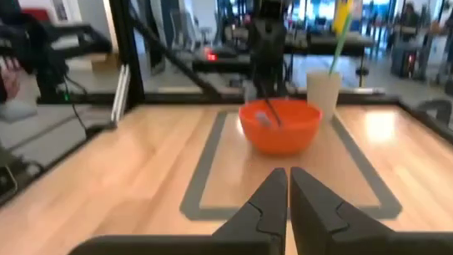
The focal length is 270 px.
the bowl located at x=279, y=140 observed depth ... 0.437 m
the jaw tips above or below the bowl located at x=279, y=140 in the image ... below
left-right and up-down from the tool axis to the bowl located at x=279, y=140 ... 0.014 m right; 0.110 m down
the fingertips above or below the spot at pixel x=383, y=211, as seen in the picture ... above
